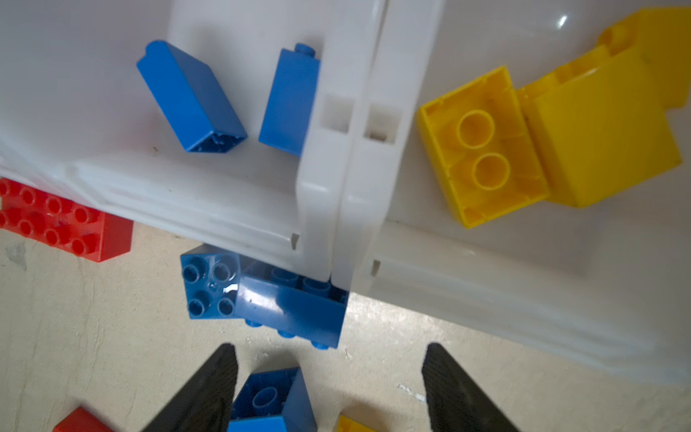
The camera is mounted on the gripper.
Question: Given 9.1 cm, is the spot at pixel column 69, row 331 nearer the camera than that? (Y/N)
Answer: N.

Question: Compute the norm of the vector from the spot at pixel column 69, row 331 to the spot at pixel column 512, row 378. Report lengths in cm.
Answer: 26.4 cm.

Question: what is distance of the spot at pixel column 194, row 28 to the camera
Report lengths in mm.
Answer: 131 mm.

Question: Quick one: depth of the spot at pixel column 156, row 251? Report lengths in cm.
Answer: 15.8 cm.

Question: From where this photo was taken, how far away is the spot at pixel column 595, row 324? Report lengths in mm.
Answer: 99 mm.

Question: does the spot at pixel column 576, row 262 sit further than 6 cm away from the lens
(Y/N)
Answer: Y.

